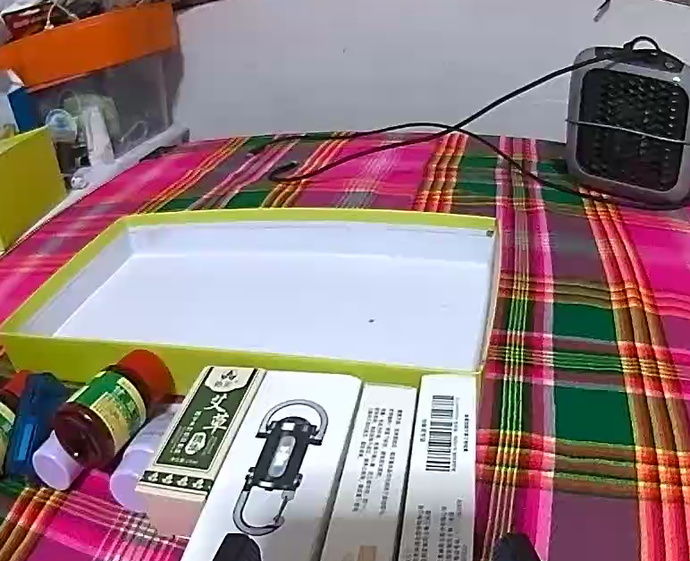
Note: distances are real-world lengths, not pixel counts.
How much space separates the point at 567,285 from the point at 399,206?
0.169 meters

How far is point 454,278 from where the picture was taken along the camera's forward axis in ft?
1.101

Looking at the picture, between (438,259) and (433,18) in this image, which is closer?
(438,259)

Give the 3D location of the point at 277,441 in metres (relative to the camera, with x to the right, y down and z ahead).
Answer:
(-0.025, 0.059, 0.196)

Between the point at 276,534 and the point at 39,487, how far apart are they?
5.66 inches

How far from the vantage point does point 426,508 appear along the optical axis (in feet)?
0.518

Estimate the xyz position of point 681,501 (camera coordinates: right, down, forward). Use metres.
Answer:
(0.137, 0.084, 0.180)

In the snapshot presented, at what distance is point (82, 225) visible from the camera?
520mm

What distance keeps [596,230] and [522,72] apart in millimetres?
463

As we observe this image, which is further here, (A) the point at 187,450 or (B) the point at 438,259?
(B) the point at 438,259

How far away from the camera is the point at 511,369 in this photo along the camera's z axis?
263 mm

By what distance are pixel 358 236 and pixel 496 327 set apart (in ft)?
0.384

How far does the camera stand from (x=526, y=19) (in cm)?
72.6

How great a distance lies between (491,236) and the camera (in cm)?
34.0

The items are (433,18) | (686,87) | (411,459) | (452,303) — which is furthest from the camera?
(433,18)

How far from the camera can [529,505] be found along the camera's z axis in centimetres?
19.1

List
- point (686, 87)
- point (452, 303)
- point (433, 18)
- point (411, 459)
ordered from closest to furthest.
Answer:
point (411, 459), point (452, 303), point (686, 87), point (433, 18)

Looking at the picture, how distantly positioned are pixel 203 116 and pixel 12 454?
2.574 ft

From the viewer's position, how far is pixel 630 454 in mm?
205

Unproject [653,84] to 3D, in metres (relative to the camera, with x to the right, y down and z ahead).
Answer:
(0.253, -0.181, 0.396)

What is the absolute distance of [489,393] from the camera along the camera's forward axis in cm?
25.0

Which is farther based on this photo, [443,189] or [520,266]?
[443,189]
